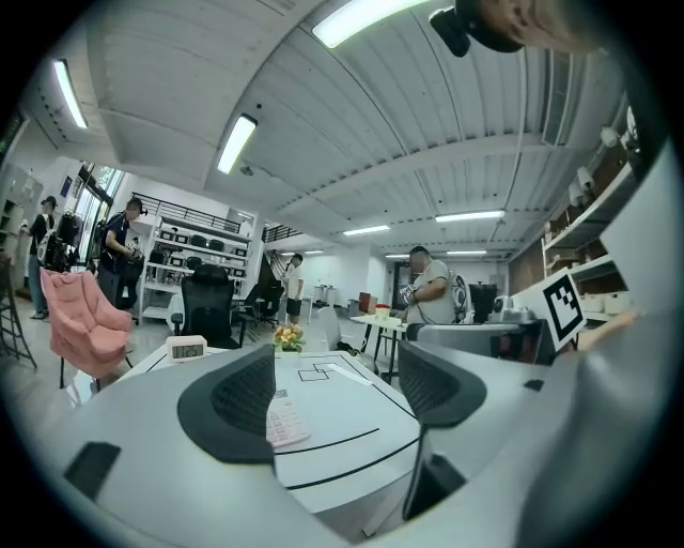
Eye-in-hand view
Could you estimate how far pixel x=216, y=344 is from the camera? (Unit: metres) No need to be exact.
It's 1.15 m away.
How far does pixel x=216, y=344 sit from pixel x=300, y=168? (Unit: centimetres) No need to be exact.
Looks like 266 cm.
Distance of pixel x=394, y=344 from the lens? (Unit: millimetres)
I'd estimate 1696 mm.
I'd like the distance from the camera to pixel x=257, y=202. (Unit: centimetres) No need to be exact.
The depth is 356 cm.
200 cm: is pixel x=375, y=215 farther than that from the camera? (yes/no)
yes
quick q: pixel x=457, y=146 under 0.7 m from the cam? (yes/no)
no
